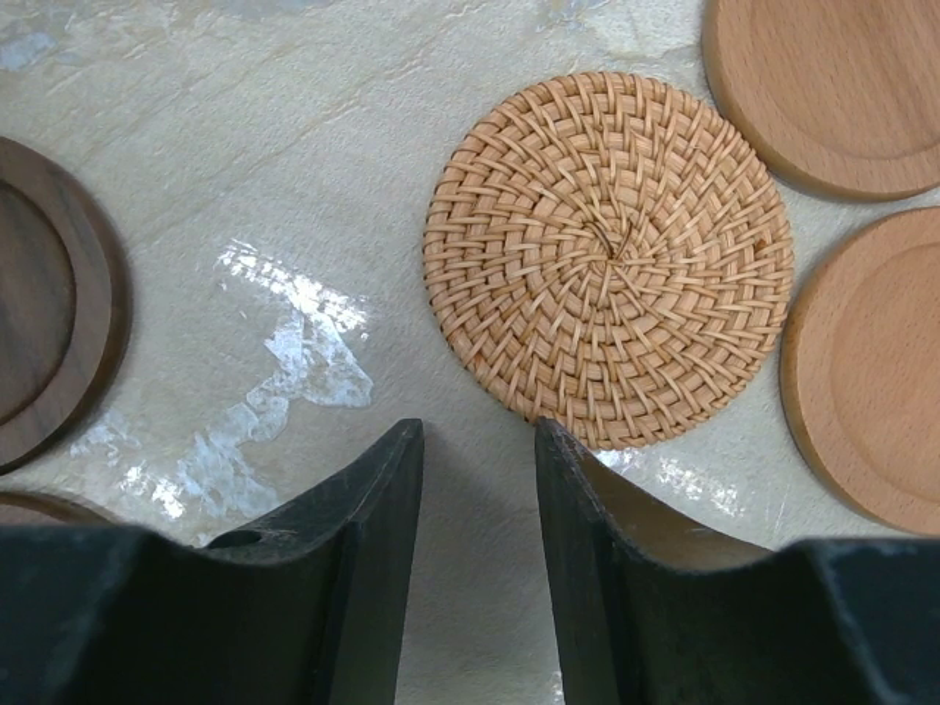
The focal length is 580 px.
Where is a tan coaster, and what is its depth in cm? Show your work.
Location: (859, 366)
Endpoints: (860, 234), (860, 507)
Span in pixels = 507 − 234 = 273 px
Physical span ≈ 7.3 cm
Distance = focal length × physical span / span in pixels = 580 × 7.3 / 273 = 15.5 cm
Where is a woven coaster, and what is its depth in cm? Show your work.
Location: (608, 256)
Endpoints: (476, 125), (740, 389)
Span in pixels = √((740 − 476)² + (389 − 125)²) = 373 px
Physical span ≈ 9.7 cm
Distance = focal length × physical span / span in pixels = 580 × 9.7 / 373 = 15.1 cm
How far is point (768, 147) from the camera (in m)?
0.155
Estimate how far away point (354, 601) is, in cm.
7.3
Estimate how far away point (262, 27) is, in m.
0.154
